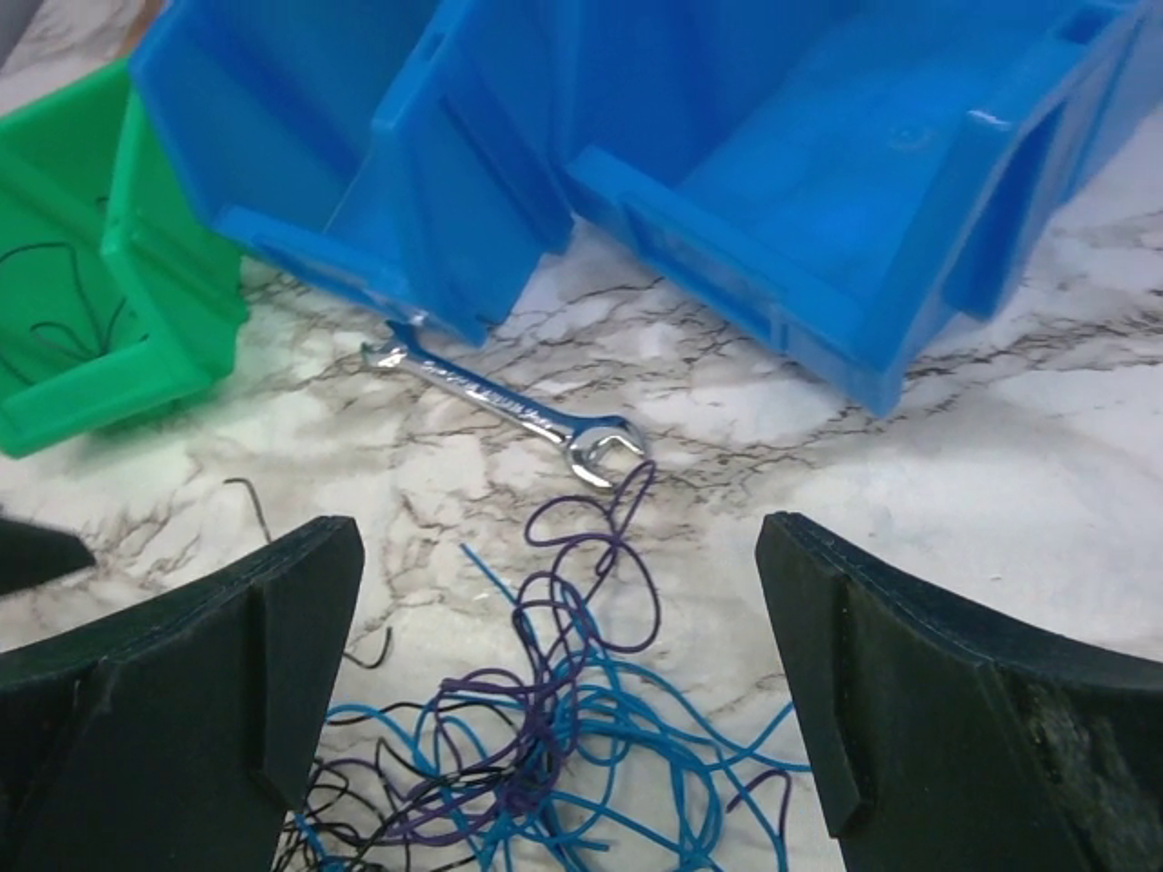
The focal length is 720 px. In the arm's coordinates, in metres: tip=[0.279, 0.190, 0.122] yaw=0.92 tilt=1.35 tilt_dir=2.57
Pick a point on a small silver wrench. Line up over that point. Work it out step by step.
Small silver wrench: pixel (584, 440)
Spot straight below the gripper: (673, 634)
Offset right in the picture ≈ -0.029 m
Offset up in the picture ≈ 0.075 m
Picture right, in the arm's axes = (cos(yaw), sin(yaw)) = (cos(0.92), sin(0.92)) = (0.606, 0.796)
Picture up, in the arm's axes = (-sin(yaw), cos(yaw)) = (-0.796, 0.606)
Move = offset right × picture right + offset up × picture up = -0.029 × (0.606, 0.796) + 0.075 × (-0.796, 0.606) = (-0.077, 0.022) m
New position = tip + move = (0.279, 0.190) + (-0.077, 0.022) = (0.202, 0.212) m
Distance to move = √((-0.077)² + 0.022²) = 0.080 m
Lined up to begin with (within 0.02 m)? 0.080 ≥ 0.02, so no
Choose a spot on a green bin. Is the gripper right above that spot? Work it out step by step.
Green bin: pixel (155, 335)
Spot straight below the gripper: (673, 634)
Offset right in the picture ≈ -0.211 m
Offset up in the picture ≈ 0.133 m
Picture right, in the arm's axes = (cos(yaw), sin(yaw)) = (cos(0.92), sin(0.92)) = (0.606, 0.796)
Picture up, in the arm's axes = (-sin(yaw), cos(yaw)) = (-0.796, 0.606)
Move = offset right × picture right + offset up × picture up = -0.211 × (0.606, 0.796) + 0.133 × (-0.796, 0.606) = (-0.234, -0.087) m
New position = tip + move = (0.279, 0.190) + (-0.234, -0.087) = (0.045, 0.103) m
Distance to move = √((-0.234)² + (-0.087)²) = 0.250 m
Lined up (within 0.02 m)? 0.250 ≥ 0.02, so no
